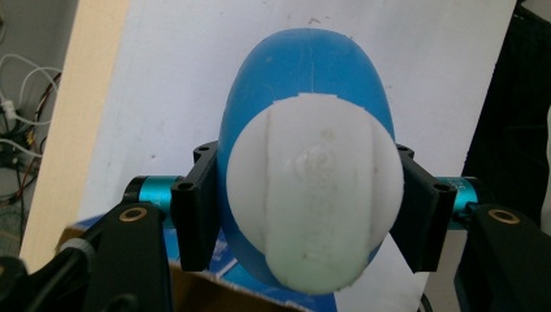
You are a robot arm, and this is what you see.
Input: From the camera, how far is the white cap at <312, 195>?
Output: 5.9 cm from the camera.
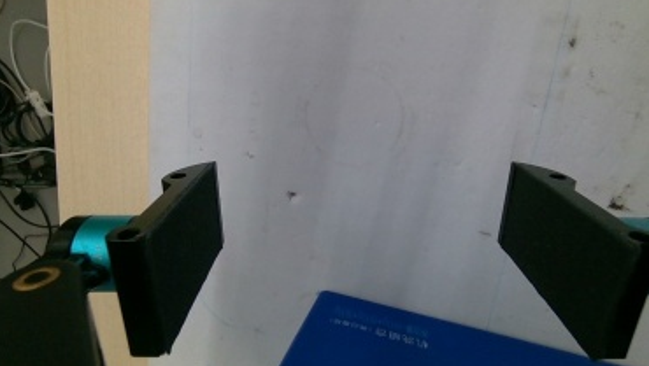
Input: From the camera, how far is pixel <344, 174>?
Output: 19.8 cm from the camera.
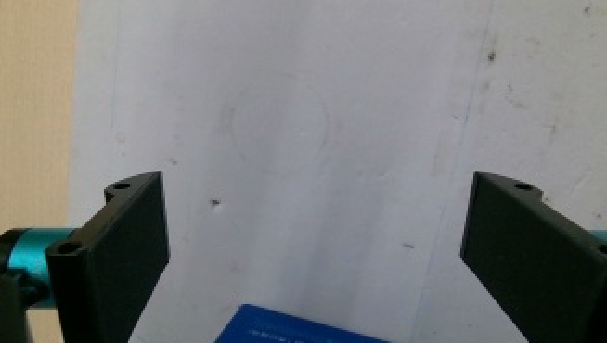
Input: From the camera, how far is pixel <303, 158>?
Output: 20.3 cm from the camera.
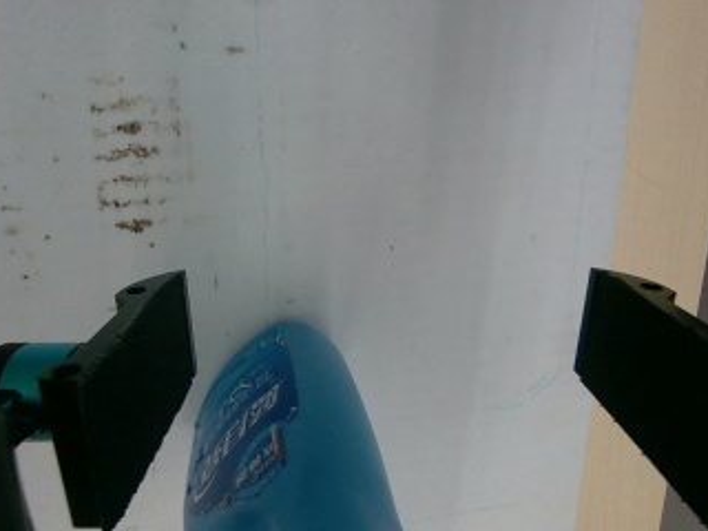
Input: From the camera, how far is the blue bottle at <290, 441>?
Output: 15.5 cm from the camera.
